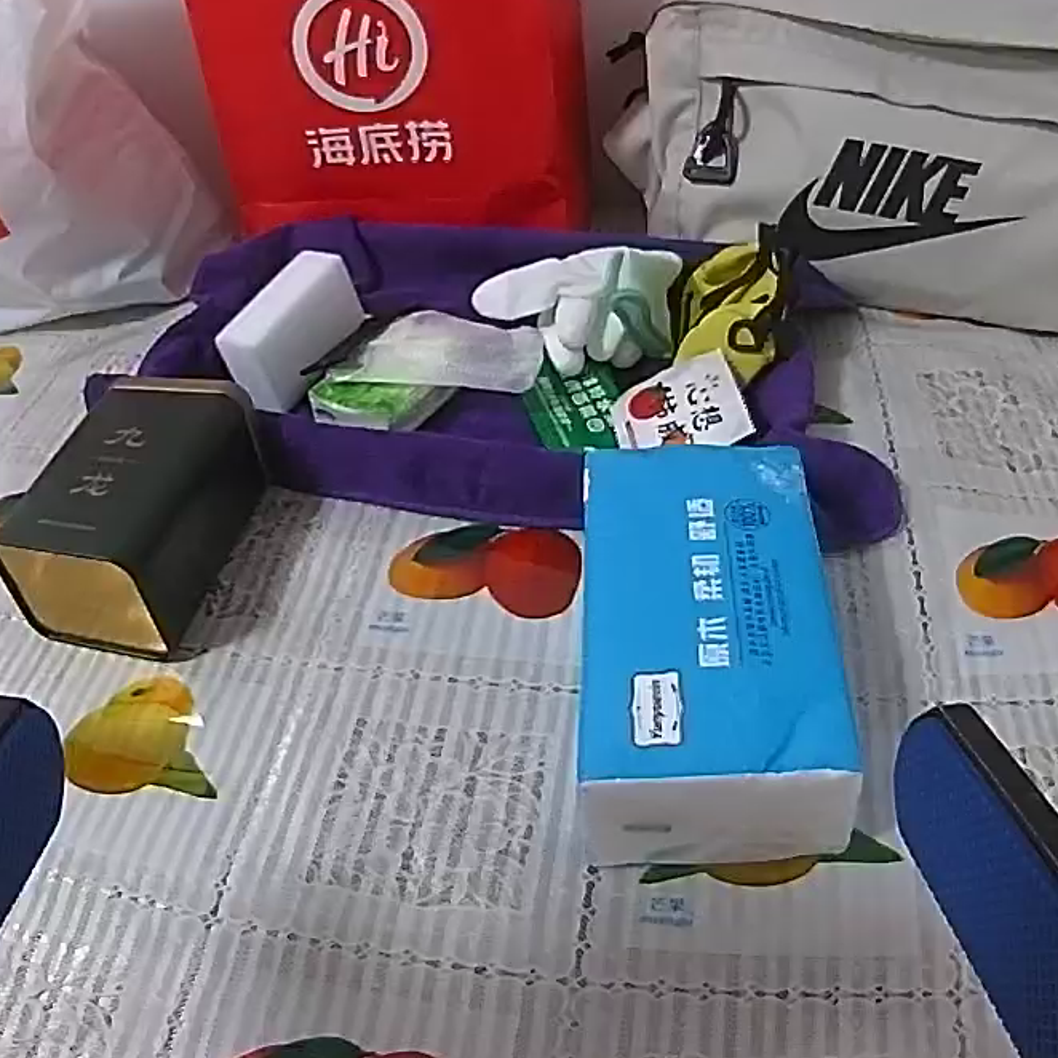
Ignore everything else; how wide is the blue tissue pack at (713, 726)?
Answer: About 3.3in.
